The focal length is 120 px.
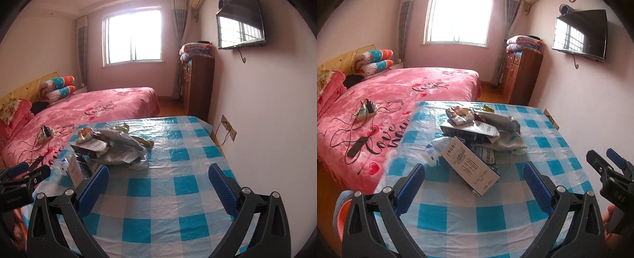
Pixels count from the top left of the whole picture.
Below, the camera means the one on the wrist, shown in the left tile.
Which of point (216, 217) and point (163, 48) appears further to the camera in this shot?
point (163, 48)

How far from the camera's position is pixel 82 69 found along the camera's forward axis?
7.633 ft

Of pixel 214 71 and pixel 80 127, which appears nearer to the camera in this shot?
pixel 80 127

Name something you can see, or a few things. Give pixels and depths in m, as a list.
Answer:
- carton (74,170): 0.248 m

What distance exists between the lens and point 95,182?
0.275 ft

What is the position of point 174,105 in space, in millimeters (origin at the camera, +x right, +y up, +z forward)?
(283, 509, 2383)

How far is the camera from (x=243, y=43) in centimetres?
49.5

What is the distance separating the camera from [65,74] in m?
1.99

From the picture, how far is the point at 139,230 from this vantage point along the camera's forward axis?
0.593 feet

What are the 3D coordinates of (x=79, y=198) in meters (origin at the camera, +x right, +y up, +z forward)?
(-0.055, -0.046, 0.060)

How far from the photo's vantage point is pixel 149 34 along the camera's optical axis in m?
2.05

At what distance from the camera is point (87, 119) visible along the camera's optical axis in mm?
823

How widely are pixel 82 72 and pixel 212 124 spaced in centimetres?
312.7

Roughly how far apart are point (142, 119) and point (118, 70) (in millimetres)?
2489

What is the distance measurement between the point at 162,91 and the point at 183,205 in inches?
105.06

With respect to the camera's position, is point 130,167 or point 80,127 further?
point 80,127

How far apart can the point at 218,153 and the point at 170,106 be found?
2.05 meters

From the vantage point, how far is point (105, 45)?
2.19m
